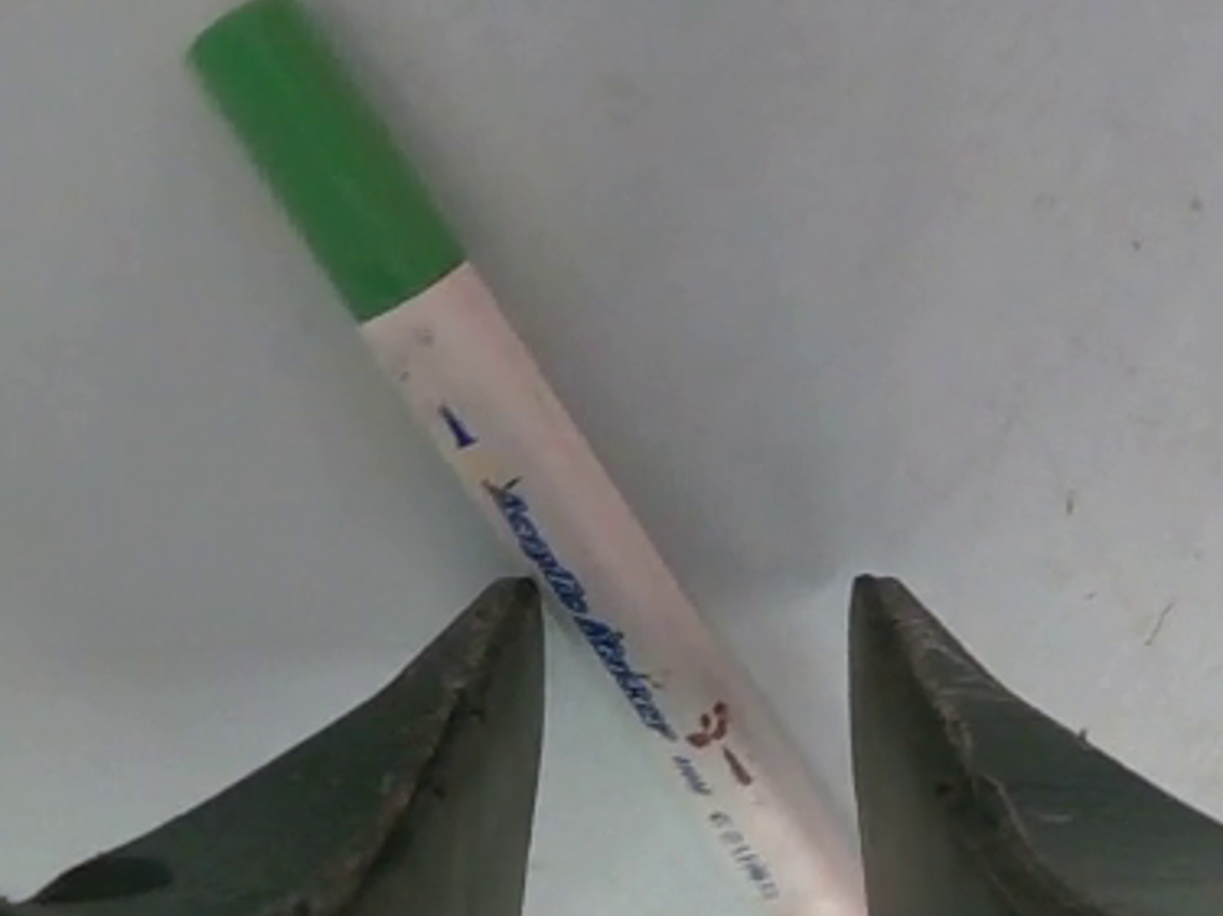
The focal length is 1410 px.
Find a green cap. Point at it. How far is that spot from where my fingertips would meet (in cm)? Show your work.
Where the fingertips would meet: at (703, 609), depth ≈ 14.9 cm
Green cap: at (327, 158), depth ≈ 13.3 cm
Ahead = object depth - fingertip depth = 13.3 - 14.9 = -1.6 cm
Right of the fingertips ≈ -3.5 cm
Down from the fingertips ≈ -4.5 cm
Straight-line distance = √(ahead² + right² + down²) = √((-1.6)² + (-3.5)² + (-4.5)²) = 5.9 cm
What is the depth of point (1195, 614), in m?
0.167
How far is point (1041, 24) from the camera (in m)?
0.150
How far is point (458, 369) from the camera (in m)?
0.139
